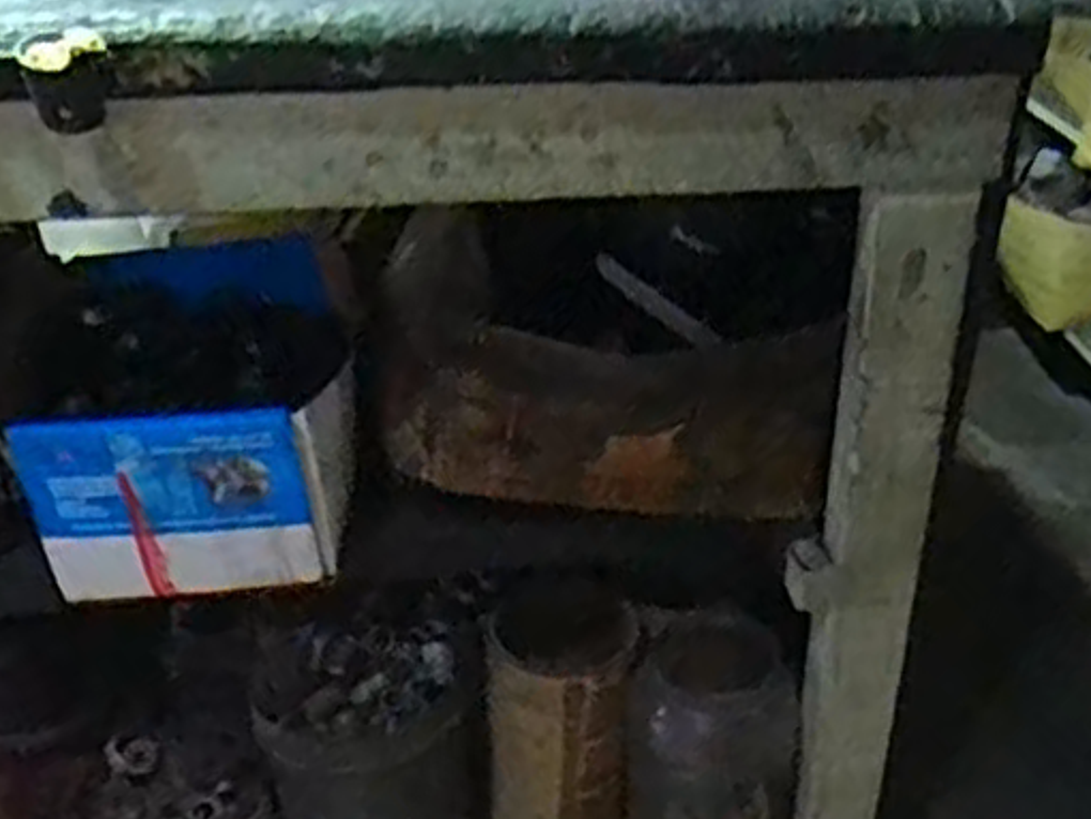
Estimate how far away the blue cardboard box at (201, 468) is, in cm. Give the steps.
Endpoints: (178, 248), (178, 597)
Real size ≈ 26.8 cm
Size in the image = 597 - 248 = 349 px
Focal length ≈ 1210 px
Distance = focal length · real size / size in the image = 1210 · 26.8 / 349 = 92.9 cm
